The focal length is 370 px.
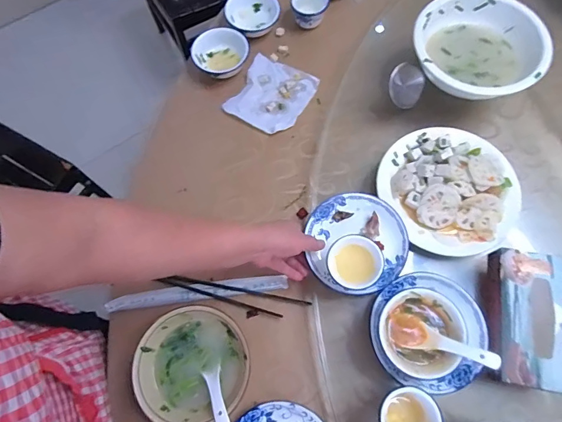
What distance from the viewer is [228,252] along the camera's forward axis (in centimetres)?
44.4

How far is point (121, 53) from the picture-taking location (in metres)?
1.940

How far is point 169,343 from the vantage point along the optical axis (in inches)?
21.39

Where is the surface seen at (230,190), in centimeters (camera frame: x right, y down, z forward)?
(-9.2, -3.8, 66.9)

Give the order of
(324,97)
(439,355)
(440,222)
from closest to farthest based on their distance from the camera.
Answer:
1. (439,355)
2. (440,222)
3. (324,97)

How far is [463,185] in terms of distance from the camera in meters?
0.568

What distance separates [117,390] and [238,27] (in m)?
0.703

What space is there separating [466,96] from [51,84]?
204.4 cm

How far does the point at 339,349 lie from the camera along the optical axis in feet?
1.877

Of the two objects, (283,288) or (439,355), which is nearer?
(439,355)

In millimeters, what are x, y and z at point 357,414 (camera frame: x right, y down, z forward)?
(112, 296, 533)

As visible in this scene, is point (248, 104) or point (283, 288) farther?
point (248, 104)

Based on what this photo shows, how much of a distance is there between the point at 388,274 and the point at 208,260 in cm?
27.0

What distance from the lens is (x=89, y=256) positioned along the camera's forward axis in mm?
337

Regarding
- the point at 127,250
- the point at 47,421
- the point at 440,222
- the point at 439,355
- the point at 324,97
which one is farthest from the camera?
the point at 324,97

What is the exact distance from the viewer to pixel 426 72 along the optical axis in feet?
2.059

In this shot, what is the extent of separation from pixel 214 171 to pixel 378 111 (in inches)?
13.09

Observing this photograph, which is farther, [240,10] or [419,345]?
[240,10]

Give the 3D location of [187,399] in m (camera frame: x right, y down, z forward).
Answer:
(-0.132, 0.265, 0.516)

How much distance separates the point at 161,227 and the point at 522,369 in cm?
48.6

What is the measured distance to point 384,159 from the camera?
61.0 cm

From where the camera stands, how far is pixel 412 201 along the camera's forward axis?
0.580 meters

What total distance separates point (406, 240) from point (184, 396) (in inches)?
15.47
